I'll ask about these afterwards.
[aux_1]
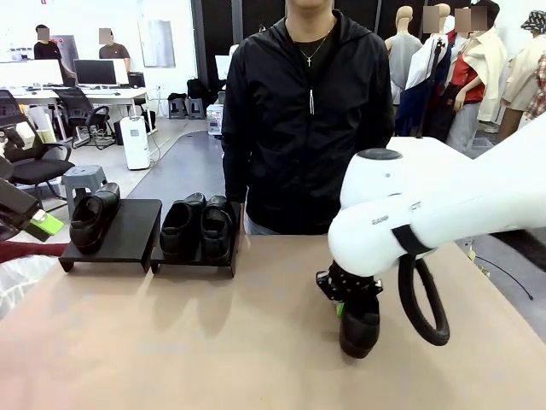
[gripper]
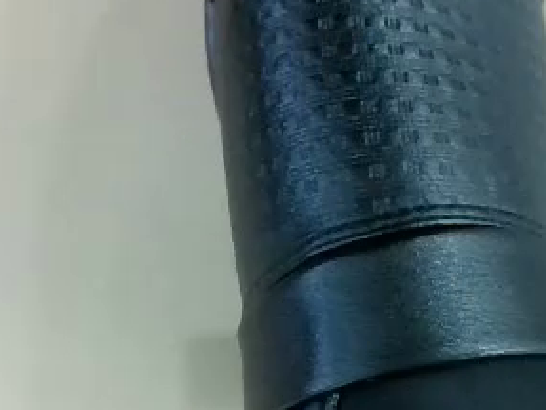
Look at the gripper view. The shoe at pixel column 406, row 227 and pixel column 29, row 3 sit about 17 cm from each other.
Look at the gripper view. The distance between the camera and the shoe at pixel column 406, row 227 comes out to 10 cm.
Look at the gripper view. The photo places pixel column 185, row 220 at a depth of 23 cm.
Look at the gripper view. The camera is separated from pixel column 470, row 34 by 11 cm.
